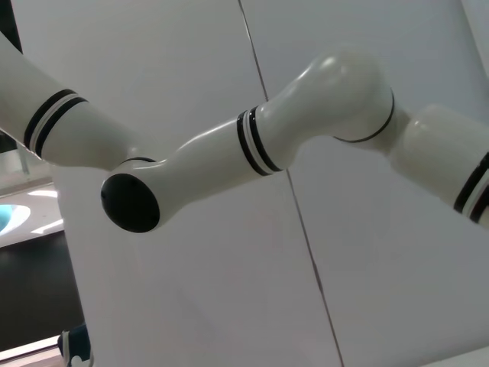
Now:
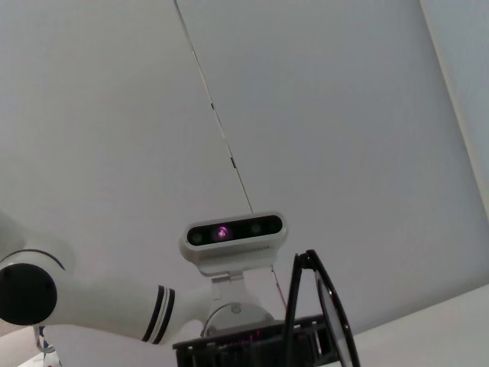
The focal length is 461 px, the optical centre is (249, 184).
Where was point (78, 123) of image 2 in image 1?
[145, 131]
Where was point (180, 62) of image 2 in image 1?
[246, 81]
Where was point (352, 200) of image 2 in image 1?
[407, 227]
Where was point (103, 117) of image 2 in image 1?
[169, 127]
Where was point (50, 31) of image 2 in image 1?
[130, 47]
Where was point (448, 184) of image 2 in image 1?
out of view
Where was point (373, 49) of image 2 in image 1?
[430, 81]
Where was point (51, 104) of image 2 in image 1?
[123, 112]
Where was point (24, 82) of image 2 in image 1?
[102, 90]
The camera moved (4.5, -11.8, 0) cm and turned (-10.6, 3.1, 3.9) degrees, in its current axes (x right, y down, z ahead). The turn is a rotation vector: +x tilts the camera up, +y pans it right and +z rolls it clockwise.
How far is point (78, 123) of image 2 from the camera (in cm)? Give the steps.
In image 1: (145, 131)
Lens distortion: small
Without the rotation = (145, 131) rotated by (10.6, -3.1, -3.9) degrees = (107, 49)
Disparity in y = 49 - 123 = -74 px
Pixels from centre = 49 - 184 = -135 px
Depth = (focal length · move down - pixels from centre · move ahead) / disparity = (461 · (-11.8) - (-135) · 0) / (-74) = (-5439.8 - 0) / (-74) = -5439.8 / (-74) = 73.5 cm
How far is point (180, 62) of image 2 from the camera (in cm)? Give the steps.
In image 1: (246, 81)
Lens distortion: small
Without the rotation = (246, 81) rotated by (10.6, -3.1, -3.9) degrees = (210, -12)
Disparity in y = -12 - 62 = -74 px
Pixels from centre = -12 - 184 = -196 px
Depth = (focal length · move down - pixels from centre · move ahead) / disparity = (461 · (-11.8) - (-196) · 0) / (-74) = (-5439.8 - 0) / (-74) = -5439.8 / (-74) = 73.5 cm
